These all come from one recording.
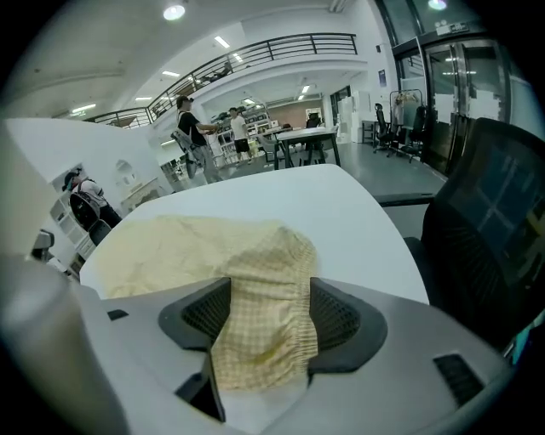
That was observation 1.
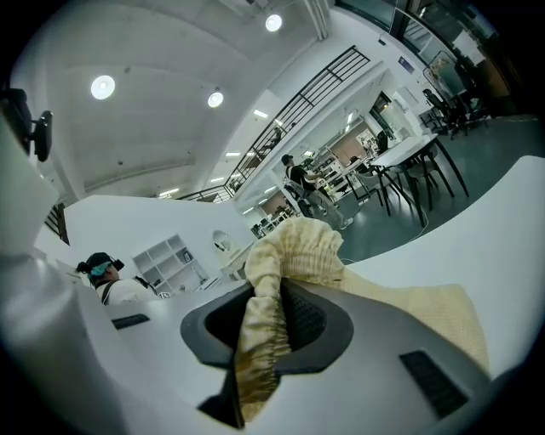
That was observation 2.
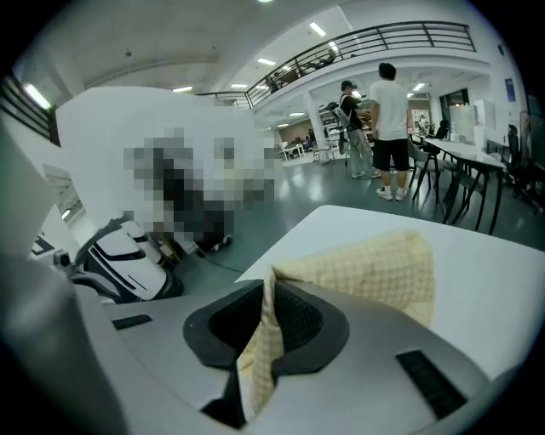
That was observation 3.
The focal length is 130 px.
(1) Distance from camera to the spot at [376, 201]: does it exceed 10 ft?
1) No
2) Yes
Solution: 1
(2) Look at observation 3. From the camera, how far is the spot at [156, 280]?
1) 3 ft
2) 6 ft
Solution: 1
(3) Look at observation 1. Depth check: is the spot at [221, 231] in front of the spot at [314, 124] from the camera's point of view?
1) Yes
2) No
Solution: 1
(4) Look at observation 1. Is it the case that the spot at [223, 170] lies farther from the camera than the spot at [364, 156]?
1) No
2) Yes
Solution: 2
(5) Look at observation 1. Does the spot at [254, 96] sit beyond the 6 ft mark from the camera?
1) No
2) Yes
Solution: 2
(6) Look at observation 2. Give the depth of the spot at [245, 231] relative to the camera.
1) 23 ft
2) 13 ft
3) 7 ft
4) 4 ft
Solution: 2
